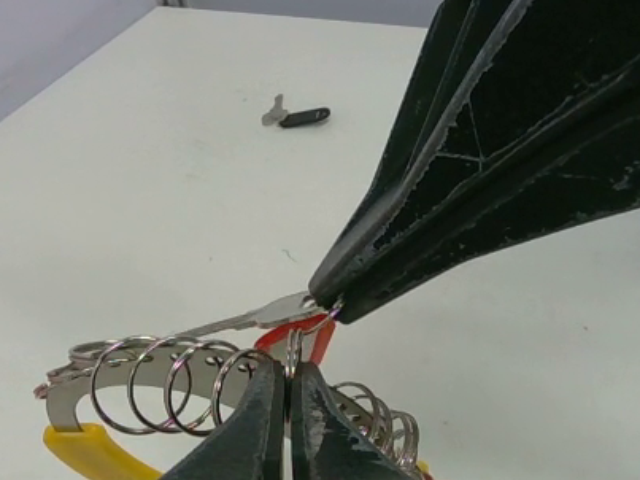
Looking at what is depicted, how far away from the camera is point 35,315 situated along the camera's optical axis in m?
0.427

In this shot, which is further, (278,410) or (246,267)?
(246,267)

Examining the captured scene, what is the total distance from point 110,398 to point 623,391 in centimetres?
29.3

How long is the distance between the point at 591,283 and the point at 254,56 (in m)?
0.439

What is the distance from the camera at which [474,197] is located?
11.2cm

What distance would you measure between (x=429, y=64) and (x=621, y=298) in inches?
11.62

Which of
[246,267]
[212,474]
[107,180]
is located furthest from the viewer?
[107,180]

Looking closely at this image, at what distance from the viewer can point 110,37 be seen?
2.526ft

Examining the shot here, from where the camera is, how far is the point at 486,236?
11.5cm

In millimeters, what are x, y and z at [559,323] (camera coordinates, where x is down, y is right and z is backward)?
(51, 144, -375)

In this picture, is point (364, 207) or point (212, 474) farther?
point (364, 207)

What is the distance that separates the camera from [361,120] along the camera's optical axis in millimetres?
567

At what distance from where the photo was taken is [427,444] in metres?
0.323

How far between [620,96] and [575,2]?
0.049ft

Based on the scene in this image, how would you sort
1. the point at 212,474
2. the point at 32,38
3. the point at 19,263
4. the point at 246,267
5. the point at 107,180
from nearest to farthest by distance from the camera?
the point at 212,474 → the point at 246,267 → the point at 19,263 → the point at 107,180 → the point at 32,38

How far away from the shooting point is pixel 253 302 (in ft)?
1.356

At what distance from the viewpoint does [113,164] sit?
1.833 feet

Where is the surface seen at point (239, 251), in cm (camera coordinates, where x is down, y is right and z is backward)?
(0.9, -5.9, -45.3)

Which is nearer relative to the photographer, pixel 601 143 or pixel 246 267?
pixel 601 143

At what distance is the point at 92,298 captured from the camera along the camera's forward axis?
17.10 inches

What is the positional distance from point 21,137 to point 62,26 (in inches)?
7.26

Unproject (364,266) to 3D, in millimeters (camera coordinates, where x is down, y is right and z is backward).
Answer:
(6, 9, -132)
